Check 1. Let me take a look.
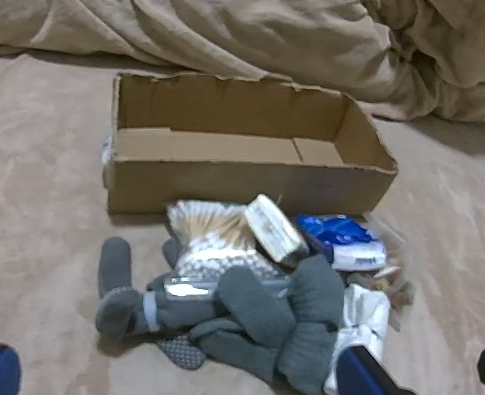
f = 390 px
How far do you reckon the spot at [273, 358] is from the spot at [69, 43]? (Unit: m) 0.445
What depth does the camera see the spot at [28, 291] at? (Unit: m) 0.241
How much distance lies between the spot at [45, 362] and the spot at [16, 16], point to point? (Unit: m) 0.440
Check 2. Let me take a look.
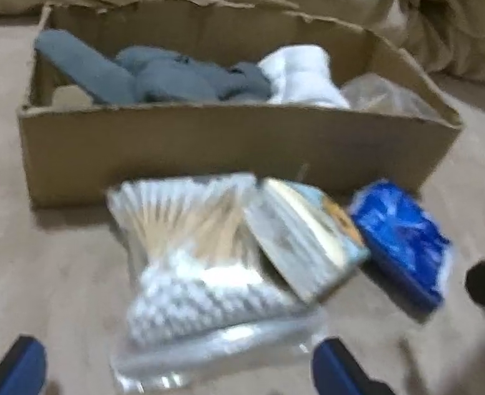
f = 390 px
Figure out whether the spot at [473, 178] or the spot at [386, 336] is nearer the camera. spot at [386, 336]
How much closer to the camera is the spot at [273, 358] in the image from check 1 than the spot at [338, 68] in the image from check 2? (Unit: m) 0.059
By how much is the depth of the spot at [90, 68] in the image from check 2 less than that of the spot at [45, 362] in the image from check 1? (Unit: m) 0.037
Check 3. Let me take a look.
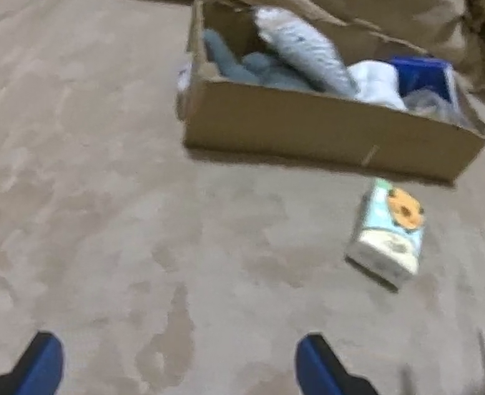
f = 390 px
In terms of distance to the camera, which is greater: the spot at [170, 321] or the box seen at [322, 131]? box seen at [322, 131]
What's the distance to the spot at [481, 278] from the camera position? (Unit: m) 0.277
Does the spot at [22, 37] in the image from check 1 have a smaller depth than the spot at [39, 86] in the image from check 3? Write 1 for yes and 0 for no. 0
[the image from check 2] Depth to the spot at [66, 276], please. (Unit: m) 0.156
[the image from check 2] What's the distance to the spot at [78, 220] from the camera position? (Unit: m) 0.178
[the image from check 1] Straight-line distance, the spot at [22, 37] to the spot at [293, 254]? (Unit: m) 0.456
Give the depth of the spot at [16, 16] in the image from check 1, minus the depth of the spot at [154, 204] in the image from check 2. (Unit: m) 0.245
